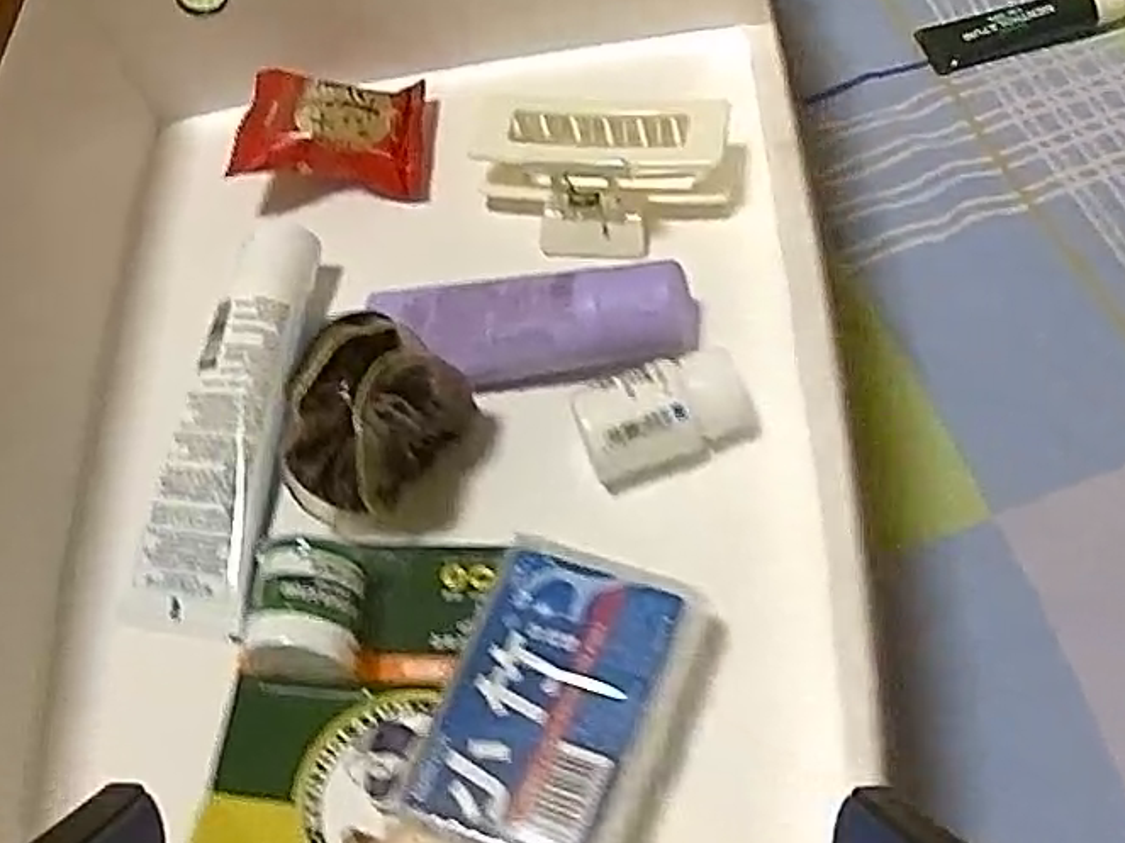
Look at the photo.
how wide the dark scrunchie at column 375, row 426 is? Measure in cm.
6 centimeters
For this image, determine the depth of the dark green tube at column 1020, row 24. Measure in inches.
16 inches
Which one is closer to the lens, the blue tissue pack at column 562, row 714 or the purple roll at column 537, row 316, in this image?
the blue tissue pack
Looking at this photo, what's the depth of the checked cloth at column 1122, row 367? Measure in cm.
35 centimeters
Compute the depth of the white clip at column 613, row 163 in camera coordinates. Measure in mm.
395 millimeters
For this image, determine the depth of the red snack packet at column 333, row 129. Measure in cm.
43 centimeters
